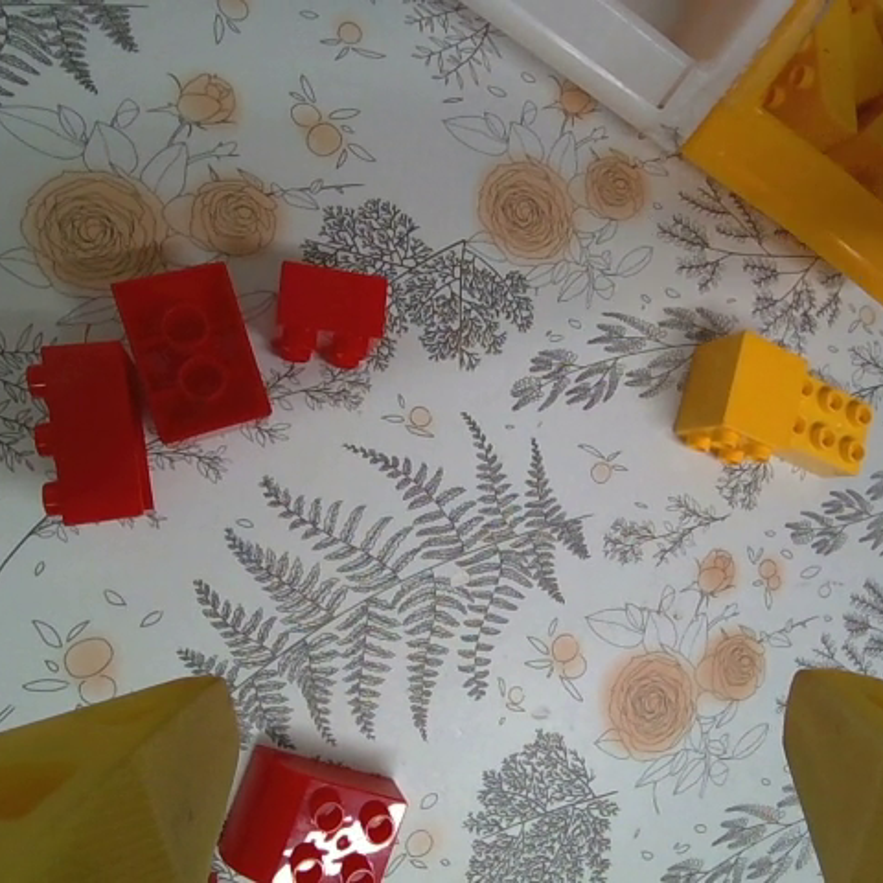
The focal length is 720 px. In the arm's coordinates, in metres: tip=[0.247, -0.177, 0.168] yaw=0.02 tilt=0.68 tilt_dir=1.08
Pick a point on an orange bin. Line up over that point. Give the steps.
Orange bin: at (823, 184)
Where the gripper would land: (335, 606)
Gap right in the image ≈ 0.174 m
Gap up in the image ≈ 0.155 m
Image right, in the arm's axes = (cos(yaw), sin(yaw)) = (cos(0.02), sin(0.02)) = (1.000, 0.020)
Image up, in the arm's axes = (-sin(yaw), cos(yaw)) = (-0.020, 1.000)
Move = gap right × image right + gap up × image up = 0.174 × (1.000, 0.020) + 0.155 × (-0.020, 1.000) = (0.171, 0.158) m
New position = tip + move = (0.247, -0.177) + (0.171, 0.158) = (0.418, -0.019) m
Distance to move = √(0.171² + 0.158²) = 0.233 m
Already lined up (within 0.02 m)? 0.233 ≥ 0.02, so no
